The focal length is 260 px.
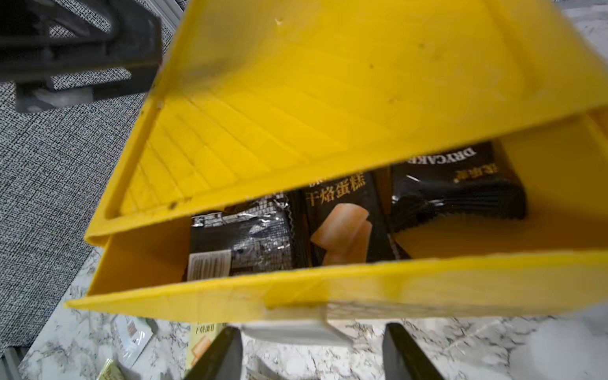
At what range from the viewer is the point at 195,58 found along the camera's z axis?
0.541ft

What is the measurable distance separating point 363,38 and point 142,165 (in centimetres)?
11.8

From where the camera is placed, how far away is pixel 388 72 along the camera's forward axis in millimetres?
92

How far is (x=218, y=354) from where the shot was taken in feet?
0.260

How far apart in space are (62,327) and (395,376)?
2.082 feet

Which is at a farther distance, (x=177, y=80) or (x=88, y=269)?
(x=88, y=269)

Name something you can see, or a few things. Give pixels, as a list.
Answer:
- white tab handle (290, 329)

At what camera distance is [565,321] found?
7.79 inches

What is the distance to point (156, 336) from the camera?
1.239 feet

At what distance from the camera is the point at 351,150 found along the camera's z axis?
0.270ft

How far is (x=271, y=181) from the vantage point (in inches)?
3.59

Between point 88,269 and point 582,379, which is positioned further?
point 88,269

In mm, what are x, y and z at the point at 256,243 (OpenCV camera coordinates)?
(-23, 24, 131)

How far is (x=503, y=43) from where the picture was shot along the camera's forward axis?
2.96 inches

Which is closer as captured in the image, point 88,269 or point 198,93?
point 198,93

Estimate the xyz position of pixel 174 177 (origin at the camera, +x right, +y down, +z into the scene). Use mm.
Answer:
(-57, -5, 119)

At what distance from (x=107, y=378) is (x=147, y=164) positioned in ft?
1.242

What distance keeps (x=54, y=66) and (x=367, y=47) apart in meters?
0.106
